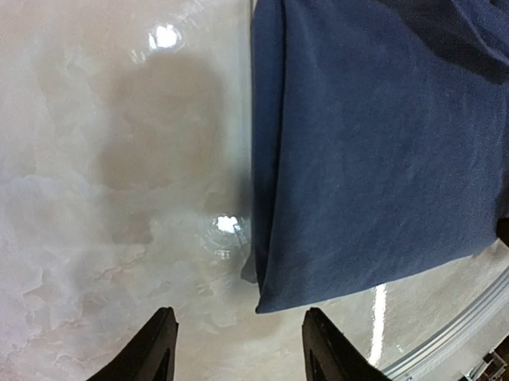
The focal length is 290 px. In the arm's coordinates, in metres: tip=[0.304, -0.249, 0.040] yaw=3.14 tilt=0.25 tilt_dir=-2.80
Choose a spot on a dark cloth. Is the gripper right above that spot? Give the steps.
Dark cloth: at (381, 74)
Spot straight below the gripper: (219, 259)
Error right in the image ≈ 0.076 m
Error up in the image ≈ 0.085 m
Image right, in the arm's axes = (cos(yaw), sin(yaw)) = (cos(3.14), sin(3.14)) = (-1.000, 0.002)
Image up, in the arm's axes = (-sin(yaw), cos(yaw)) = (-0.002, -1.000)
Move = error right · image right + error up · image up = 0.076 · (-1.000, 0.002) + 0.085 · (-0.002, -1.000) = (-0.076, -0.085) m
Goal = tip + move = (0.304, -0.249) + (-0.076, -0.085) = (0.228, -0.334) m
Distance to move = √((-0.076)² + (-0.085)²) = 0.114 m
Lined up (within 0.02 m)? 0.114 ≥ 0.02, so no
